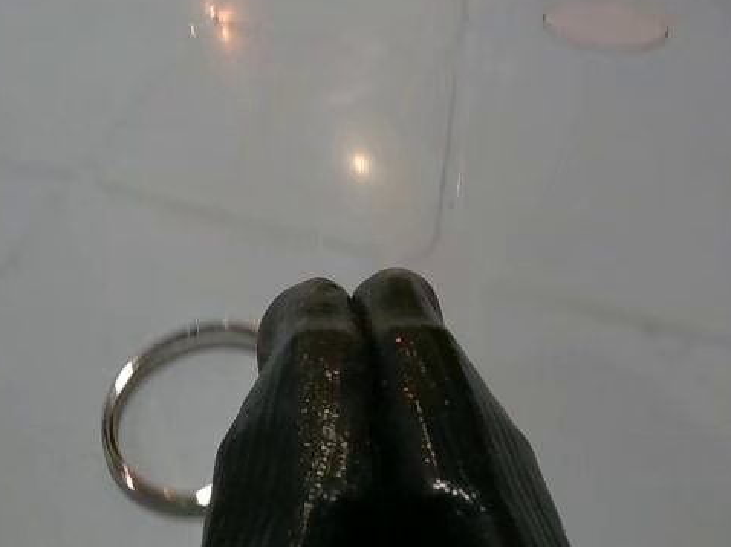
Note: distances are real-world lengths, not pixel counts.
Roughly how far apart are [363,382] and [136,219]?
115 mm

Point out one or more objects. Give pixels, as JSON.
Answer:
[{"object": "silver key ring", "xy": [162, 413]}]

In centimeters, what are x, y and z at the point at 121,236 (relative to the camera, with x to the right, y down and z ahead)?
(-6.5, -1.0, 15.8)

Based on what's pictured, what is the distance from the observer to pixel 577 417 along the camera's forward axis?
12.3 cm

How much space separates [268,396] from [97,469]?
2.51 inches

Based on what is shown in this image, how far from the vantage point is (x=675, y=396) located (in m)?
0.13

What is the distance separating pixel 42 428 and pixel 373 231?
8.9cm

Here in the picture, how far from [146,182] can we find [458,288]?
9.4 cm

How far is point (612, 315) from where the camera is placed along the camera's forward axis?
0.14m

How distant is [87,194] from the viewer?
17.0 cm

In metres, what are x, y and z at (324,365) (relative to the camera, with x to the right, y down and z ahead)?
(-0.005, 0.010, 0.069)

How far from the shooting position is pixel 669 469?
0.12 m

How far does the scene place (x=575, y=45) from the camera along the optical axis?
0.24 meters

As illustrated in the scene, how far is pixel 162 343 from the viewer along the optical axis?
13.2cm

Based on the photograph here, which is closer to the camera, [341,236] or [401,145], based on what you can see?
[341,236]

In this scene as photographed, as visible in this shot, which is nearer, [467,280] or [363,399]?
[363,399]

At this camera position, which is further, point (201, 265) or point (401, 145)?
point (401, 145)

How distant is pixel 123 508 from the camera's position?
0.11m
